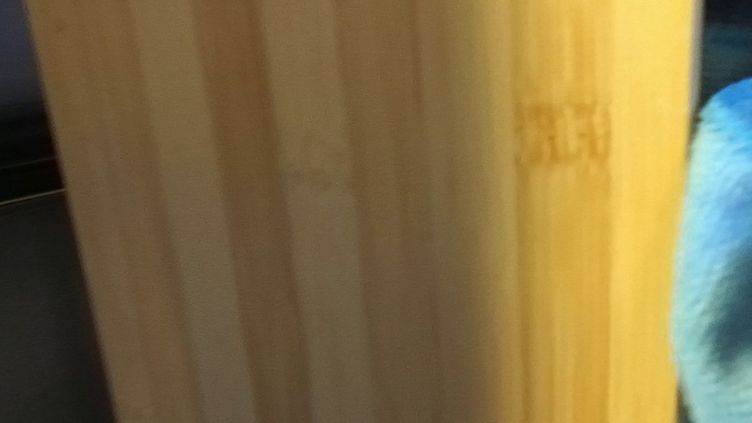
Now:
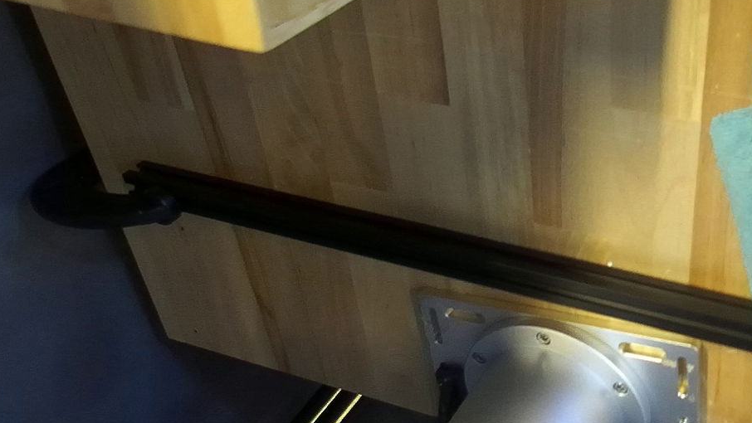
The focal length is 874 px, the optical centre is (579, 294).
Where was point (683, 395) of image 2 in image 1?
out of view
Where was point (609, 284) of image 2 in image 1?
out of view
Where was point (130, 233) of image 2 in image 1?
out of view
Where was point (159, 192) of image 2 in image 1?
out of view
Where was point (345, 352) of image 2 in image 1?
out of view
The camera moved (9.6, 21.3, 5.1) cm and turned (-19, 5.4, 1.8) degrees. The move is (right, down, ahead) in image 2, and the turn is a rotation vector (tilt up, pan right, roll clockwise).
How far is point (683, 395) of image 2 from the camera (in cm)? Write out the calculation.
Same point in image 1: out of view, so can't triangulate
Depth by eye ≈ 51.9 cm
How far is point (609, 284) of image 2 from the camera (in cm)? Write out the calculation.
Same point in image 1: out of view, so can't triangulate
Depth by eye ≈ 48.5 cm
